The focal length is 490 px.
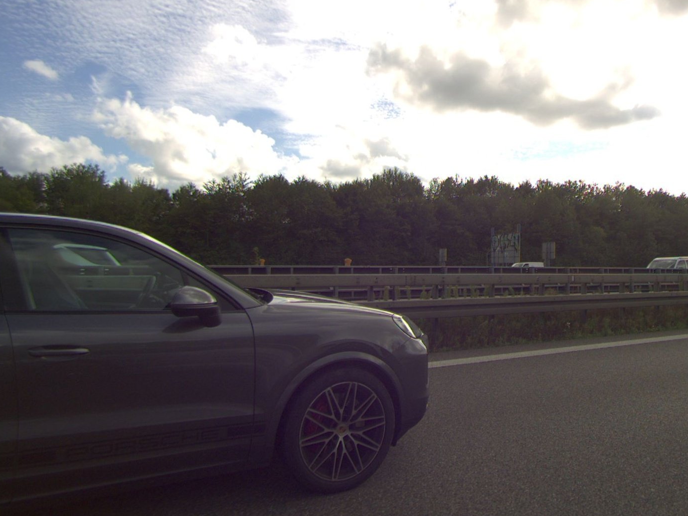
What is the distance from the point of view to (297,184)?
74539mm

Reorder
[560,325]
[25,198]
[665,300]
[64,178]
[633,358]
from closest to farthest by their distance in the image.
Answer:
[633,358] → [560,325] → [665,300] → [25,198] → [64,178]

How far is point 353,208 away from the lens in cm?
7767

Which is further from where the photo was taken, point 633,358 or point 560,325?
point 560,325

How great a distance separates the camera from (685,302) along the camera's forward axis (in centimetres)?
1225

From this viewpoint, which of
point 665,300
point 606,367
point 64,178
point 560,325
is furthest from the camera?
point 64,178

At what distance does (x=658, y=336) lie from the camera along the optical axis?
8842 mm

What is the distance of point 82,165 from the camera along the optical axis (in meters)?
76.0

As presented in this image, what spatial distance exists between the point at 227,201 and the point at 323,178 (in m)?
16.3

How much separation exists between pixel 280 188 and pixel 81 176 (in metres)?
28.1

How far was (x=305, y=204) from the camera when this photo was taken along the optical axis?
231 feet

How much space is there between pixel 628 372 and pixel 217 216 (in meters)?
70.5

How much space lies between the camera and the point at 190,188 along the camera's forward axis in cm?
7346

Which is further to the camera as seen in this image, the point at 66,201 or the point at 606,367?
the point at 66,201

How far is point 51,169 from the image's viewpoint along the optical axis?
2885 inches

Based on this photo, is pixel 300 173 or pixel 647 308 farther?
pixel 300 173

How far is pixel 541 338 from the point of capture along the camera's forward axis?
8536 millimetres

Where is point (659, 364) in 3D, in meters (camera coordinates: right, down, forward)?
(4.40, 1.43, 6.44)

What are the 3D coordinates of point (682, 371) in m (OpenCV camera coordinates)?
(4.47, 1.44, 6.06)

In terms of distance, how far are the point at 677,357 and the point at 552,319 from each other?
288 centimetres

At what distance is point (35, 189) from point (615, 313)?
77.8 m

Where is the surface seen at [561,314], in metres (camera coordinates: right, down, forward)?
(4.74, 1.18, 10.24)

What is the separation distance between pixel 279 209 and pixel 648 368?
6511 cm
